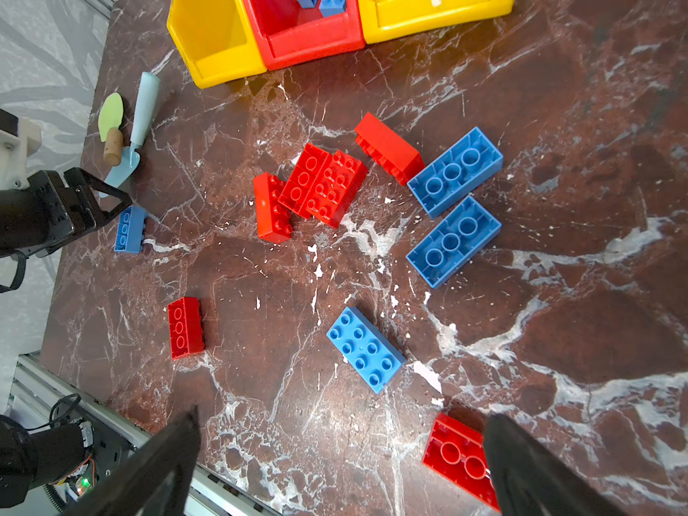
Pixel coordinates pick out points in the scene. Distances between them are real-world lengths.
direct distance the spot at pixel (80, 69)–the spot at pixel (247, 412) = 780 mm
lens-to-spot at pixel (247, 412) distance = 309 mm
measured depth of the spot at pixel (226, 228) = 361 mm
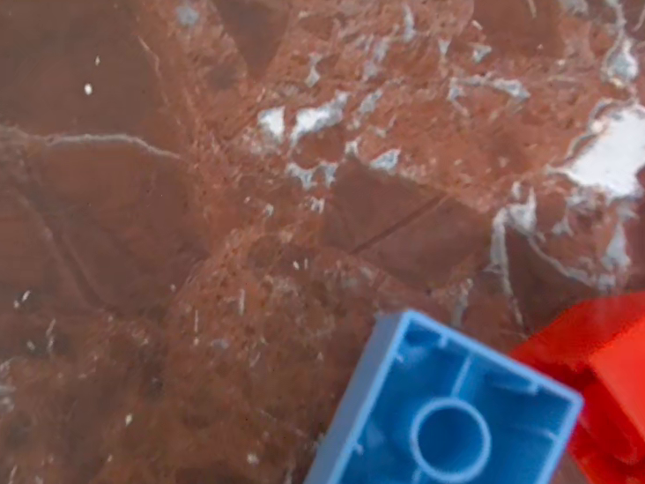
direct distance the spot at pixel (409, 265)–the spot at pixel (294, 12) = 58 mm
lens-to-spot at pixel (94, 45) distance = 131 mm
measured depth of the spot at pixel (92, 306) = 122 mm
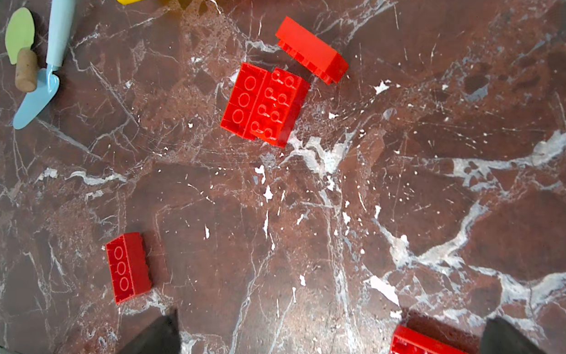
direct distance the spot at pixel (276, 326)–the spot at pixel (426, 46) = 267 mm
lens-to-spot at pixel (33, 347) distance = 488 mm
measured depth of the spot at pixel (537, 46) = 198 mm
